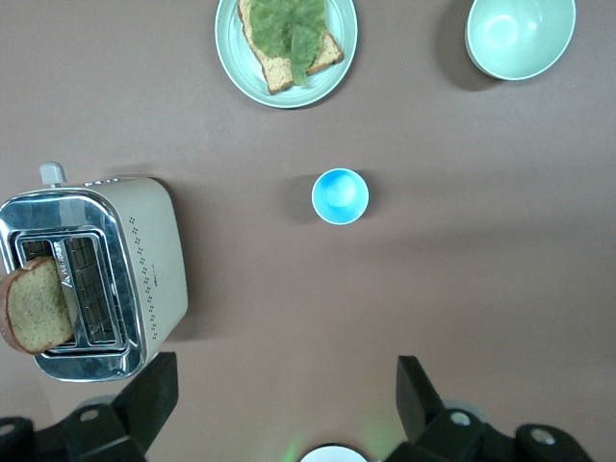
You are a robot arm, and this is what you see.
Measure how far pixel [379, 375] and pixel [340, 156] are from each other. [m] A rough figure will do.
roughly 0.39 meters
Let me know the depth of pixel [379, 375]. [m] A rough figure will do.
Somewhere near 0.66 meters.
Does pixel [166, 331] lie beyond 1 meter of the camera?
No.
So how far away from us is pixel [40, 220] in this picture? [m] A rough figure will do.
Roughly 0.42 meters.
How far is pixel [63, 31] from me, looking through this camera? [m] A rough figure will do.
It's roughly 0.55 meters from the lens.
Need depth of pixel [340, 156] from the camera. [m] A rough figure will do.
Somewhere near 0.58 meters.
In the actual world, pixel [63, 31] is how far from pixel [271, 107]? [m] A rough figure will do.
Looks like 0.33 meters.
